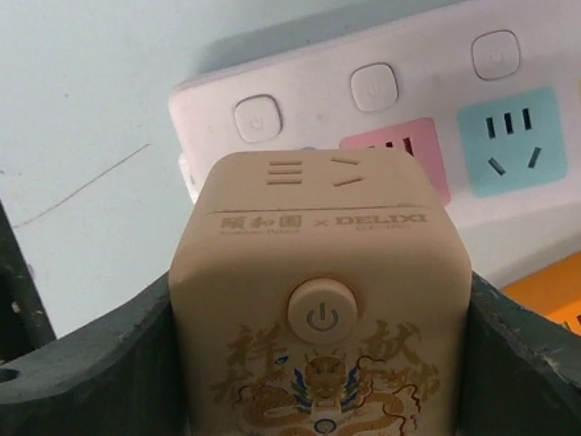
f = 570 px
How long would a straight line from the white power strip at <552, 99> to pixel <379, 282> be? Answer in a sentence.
The estimated distance from pixel <379, 282> to the white power strip at <552, 99> is 4.9 inches.
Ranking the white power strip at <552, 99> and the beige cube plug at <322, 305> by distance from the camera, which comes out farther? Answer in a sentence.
Between the beige cube plug at <322, 305> and the white power strip at <552, 99>, the one that lies farther from the camera is the white power strip.
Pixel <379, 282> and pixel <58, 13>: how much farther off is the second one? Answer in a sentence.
The distance from the camera to pixel <58, 13> exceeds that to pixel <379, 282> by 4.9 inches.
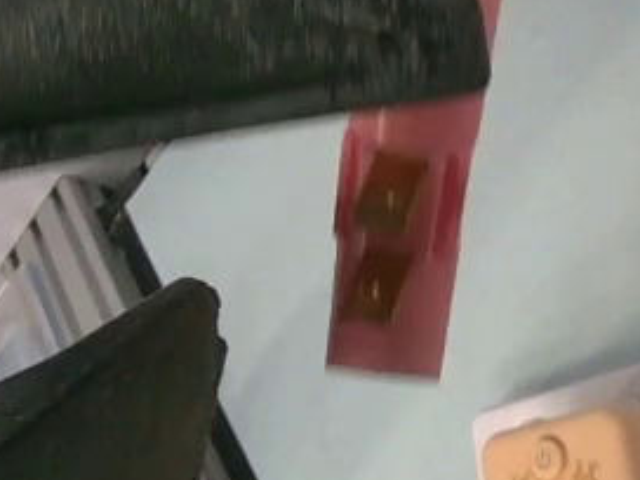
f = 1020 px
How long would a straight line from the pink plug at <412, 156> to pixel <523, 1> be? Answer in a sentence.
The estimated distance from pixel <523, 1> to the pink plug at <412, 156> is 15.5 inches.
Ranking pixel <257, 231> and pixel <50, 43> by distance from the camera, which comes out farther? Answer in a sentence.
Between pixel <50, 43> and pixel <257, 231>, the one that lies farther from the camera is pixel <257, 231>.
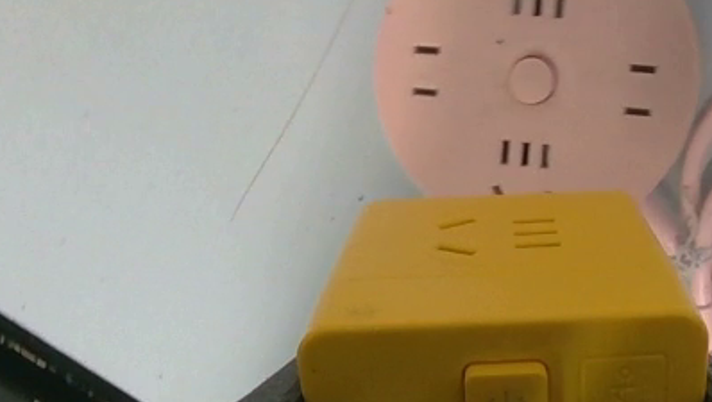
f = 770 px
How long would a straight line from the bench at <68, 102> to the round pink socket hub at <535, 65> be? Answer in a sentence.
The estimated distance from the round pink socket hub at <535, 65> to the bench at <68, 102> is 7.3 inches.
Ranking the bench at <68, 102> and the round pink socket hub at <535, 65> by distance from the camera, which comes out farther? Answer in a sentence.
Between the round pink socket hub at <535, 65> and the bench at <68, 102>, the one that lies farther from the camera is the bench.
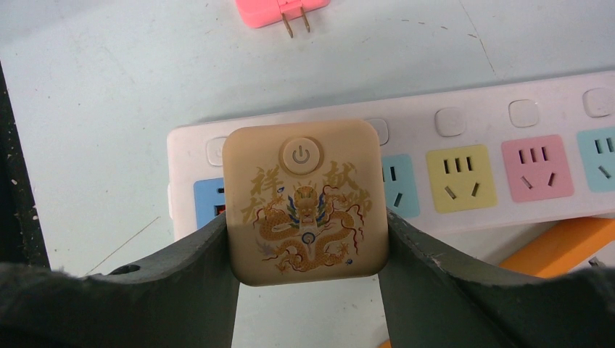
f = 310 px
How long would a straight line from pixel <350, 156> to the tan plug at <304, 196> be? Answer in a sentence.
The estimated distance from the tan plug at <304, 196> to pixel <350, 156> is 0.8 inches.
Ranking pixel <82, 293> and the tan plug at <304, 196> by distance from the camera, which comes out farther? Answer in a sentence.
Between the tan plug at <304, 196> and pixel <82, 293>, the one that lies farther from the camera is the tan plug at <304, 196>.
